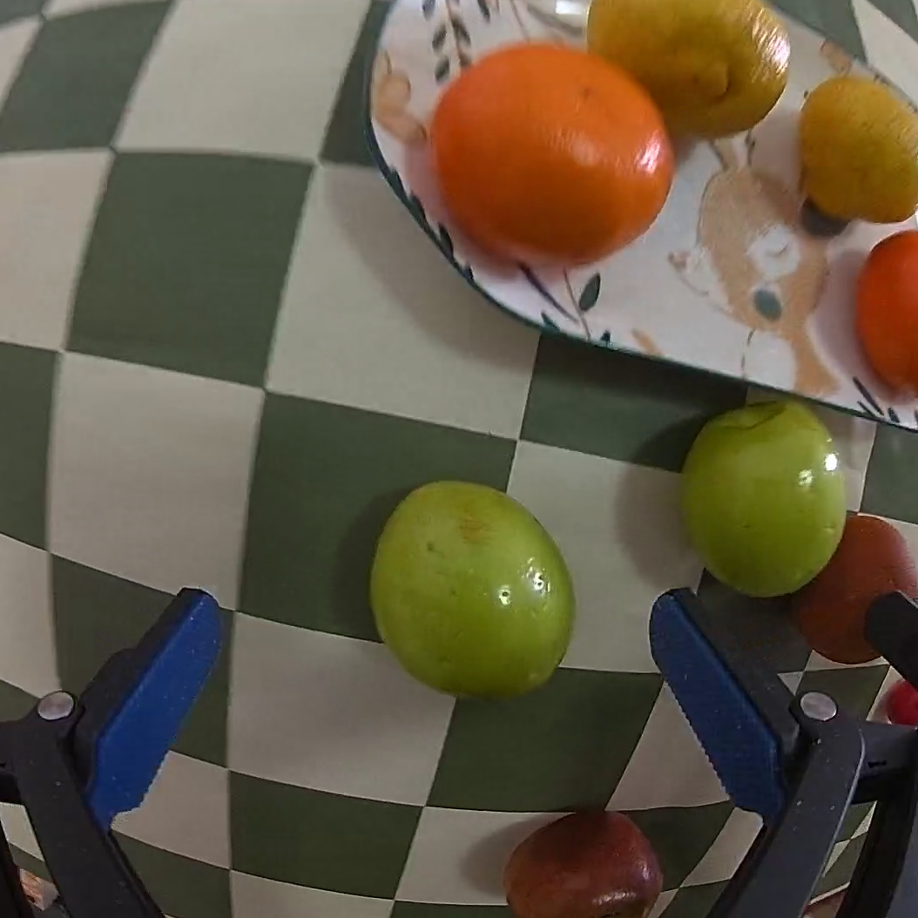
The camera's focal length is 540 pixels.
Need depth of the floral oval plate at (730, 287) from the camera.
a) 76 mm
b) 151 mm
=> b
Give me the width of the green apple at (469, 578), please.
a) 76 mm
b) 52 mm
=> b
